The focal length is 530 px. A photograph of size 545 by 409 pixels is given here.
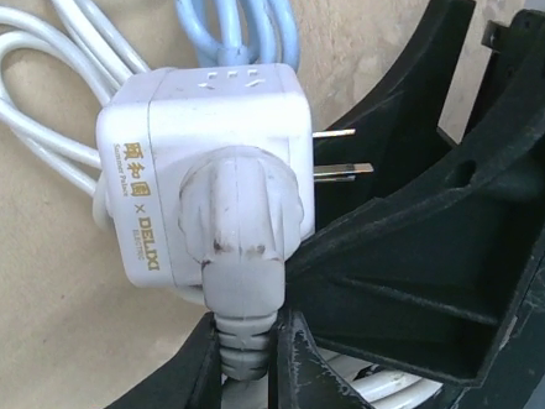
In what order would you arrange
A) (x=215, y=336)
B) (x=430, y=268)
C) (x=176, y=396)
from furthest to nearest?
(x=430, y=268) → (x=215, y=336) → (x=176, y=396)

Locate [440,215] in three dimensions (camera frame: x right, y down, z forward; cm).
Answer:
(4.5, 0.3, 14.2)

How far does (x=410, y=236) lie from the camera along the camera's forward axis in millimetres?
144

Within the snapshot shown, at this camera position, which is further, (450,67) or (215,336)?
(450,67)

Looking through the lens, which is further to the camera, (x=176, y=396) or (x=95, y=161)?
(x=95, y=161)

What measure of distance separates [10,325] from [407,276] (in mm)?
165

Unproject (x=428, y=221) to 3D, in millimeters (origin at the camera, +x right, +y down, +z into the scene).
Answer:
(42, 5, 142)

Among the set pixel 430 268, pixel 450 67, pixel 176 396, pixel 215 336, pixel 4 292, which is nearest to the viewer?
pixel 176 396

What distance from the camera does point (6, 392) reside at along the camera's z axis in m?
0.217

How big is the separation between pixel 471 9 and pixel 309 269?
118 millimetres

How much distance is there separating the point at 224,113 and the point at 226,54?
0.210ft

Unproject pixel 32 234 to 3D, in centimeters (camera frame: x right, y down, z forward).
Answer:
(-10.2, 1.3, 22.6)

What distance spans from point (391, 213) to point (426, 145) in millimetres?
73

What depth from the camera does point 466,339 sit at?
0.155 meters

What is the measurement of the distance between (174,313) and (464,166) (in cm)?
16.1

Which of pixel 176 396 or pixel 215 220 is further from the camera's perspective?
pixel 215 220

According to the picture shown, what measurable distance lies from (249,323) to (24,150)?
5.78 inches

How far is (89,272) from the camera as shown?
23.5 cm

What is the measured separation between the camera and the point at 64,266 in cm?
23.1

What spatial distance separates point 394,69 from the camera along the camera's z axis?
203 mm

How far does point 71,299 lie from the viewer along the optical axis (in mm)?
231

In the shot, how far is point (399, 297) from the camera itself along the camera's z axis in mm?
149

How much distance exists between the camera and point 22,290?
223 millimetres
